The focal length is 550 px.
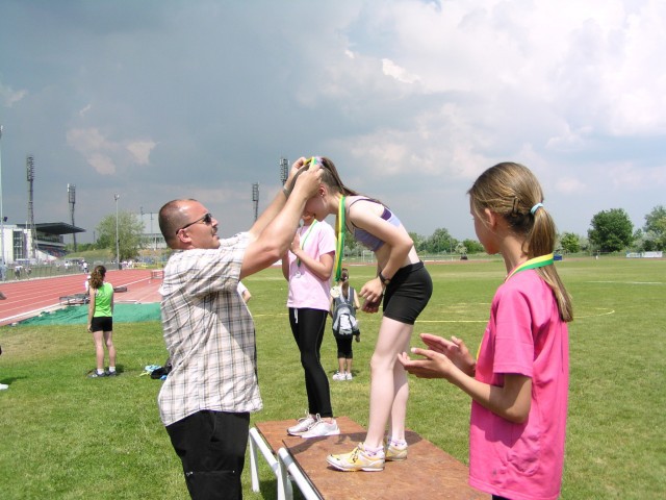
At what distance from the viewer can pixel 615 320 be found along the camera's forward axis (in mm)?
16312

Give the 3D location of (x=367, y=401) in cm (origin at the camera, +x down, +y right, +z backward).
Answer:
(231, 53, -834)

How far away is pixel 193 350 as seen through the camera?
2.90m

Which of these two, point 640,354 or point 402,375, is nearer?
point 402,375

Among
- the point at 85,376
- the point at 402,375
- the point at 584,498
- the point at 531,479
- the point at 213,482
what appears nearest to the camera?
the point at 531,479

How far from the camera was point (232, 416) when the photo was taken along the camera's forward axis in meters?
2.90

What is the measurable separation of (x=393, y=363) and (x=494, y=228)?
5.78 feet

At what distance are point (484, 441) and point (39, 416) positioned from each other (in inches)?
308

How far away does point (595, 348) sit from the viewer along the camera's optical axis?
1208 centimetres

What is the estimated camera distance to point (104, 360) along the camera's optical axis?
1159 centimetres

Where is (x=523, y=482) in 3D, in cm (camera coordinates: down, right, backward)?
(90, 74, -212)

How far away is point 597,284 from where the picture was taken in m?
31.1

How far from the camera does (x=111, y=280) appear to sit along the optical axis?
49.0 meters

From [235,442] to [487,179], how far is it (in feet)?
6.07

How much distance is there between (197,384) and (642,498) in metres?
4.34

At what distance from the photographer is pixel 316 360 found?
4.75 m

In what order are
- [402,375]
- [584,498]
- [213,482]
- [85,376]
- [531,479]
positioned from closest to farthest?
1. [531,479]
2. [213,482]
3. [402,375]
4. [584,498]
5. [85,376]

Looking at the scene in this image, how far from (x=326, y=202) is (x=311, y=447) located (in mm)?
2098

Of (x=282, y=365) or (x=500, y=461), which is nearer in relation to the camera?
(x=500, y=461)

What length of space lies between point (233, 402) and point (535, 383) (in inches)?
61.3

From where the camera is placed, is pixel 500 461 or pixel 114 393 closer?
pixel 500 461

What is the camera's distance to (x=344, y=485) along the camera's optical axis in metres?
3.64

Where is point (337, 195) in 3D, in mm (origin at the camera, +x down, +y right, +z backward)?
(-378, 32, -3775)
